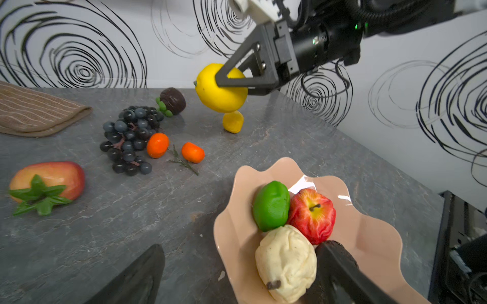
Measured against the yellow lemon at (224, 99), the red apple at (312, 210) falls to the right in the image.
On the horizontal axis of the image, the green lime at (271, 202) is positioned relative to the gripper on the right.
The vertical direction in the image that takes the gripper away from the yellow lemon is down.
